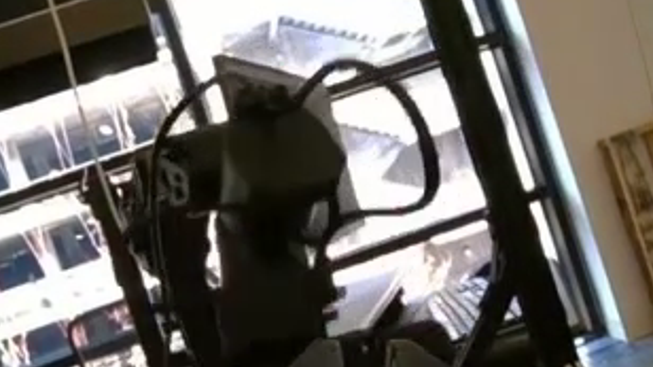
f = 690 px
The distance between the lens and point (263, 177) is 36 cm.
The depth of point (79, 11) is 330 cm.
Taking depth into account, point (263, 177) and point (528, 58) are 346 cm apart.
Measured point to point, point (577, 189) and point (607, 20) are 87 cm apart.
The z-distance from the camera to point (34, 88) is 331 cm.
